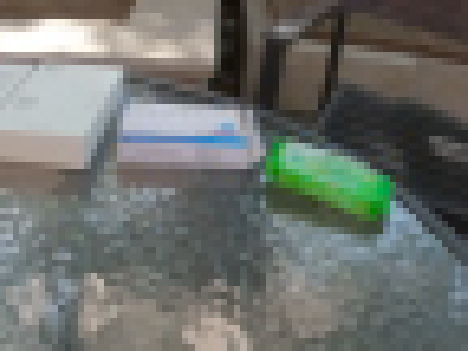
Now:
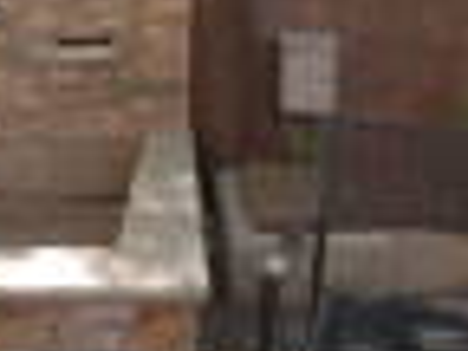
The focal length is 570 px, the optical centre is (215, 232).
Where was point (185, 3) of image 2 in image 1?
out of view
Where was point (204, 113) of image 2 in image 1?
out of view
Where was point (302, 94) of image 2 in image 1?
out of view
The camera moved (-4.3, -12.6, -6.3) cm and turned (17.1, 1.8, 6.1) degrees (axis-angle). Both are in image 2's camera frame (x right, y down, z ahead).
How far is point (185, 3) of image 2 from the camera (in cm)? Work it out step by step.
Same point in image 1: out of view, so can't triangulate
Estimated depth ≈ 285.9 cm
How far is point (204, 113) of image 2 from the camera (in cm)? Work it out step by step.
Same point in image 1: out of view, so can't triangulate
Estimated depth ≈ 300.4 cm
